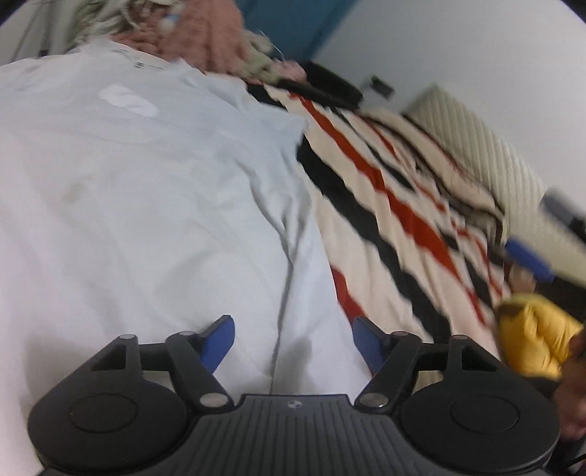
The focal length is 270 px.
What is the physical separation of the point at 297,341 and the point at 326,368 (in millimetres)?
32

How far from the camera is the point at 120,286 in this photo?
0.534 feet

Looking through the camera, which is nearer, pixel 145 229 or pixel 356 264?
pixel 145 229

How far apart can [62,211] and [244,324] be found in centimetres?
17.8

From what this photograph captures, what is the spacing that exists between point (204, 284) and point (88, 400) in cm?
15.7

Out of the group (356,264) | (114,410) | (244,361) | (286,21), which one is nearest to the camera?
(114,410)

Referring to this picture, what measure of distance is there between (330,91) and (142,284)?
1.833 metres

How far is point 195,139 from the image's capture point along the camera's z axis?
1.054 feet

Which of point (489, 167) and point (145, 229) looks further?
point (489, 167)

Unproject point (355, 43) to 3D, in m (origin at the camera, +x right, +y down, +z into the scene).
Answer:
(0.461, -1.531, 1.484)

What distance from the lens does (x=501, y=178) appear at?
3.423 ft

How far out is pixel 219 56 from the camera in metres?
0.881

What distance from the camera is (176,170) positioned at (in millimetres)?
264

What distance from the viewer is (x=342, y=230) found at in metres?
0.408

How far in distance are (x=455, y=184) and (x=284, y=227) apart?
1.020 meters

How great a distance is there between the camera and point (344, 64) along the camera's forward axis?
1595mm

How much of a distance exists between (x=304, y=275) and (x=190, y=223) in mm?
115

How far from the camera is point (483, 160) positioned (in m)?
1.084

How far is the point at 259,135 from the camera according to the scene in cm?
44.1

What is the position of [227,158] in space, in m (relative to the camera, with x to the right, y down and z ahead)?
(-0.082, -0.126, 0.333)

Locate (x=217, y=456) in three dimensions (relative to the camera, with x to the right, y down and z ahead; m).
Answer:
(-0.015, 0.040, 0.043)

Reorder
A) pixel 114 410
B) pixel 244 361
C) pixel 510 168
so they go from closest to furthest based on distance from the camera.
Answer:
pixel 114 410
pixel 244 361
pixel 510 168

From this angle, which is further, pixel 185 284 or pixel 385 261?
pixel 385 261
